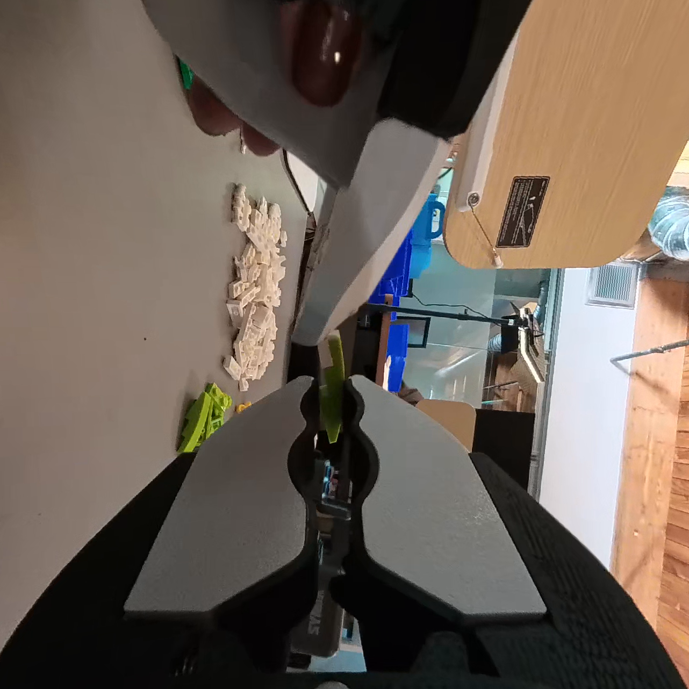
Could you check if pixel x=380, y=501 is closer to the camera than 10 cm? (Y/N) Y
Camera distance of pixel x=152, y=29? 0.16 m
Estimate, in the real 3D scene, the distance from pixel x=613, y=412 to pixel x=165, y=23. 4.42 m
